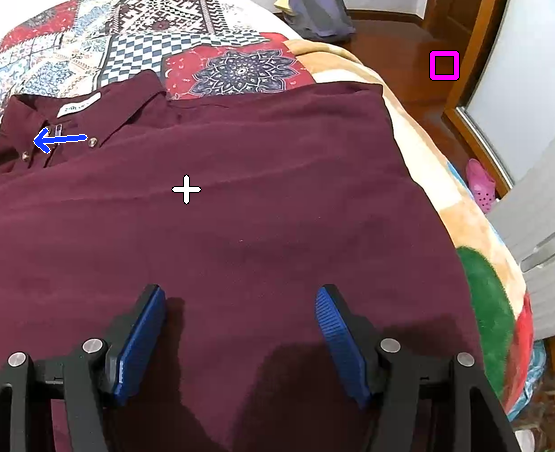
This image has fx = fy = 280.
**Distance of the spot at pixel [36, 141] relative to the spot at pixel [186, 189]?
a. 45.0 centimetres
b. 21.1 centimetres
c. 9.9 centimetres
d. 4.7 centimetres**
b

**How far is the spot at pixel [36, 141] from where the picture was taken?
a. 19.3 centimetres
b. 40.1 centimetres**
a

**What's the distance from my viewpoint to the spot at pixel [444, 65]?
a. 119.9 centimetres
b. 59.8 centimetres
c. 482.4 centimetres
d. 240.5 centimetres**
a

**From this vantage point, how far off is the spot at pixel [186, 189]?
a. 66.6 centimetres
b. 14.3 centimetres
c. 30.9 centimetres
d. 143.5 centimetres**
b

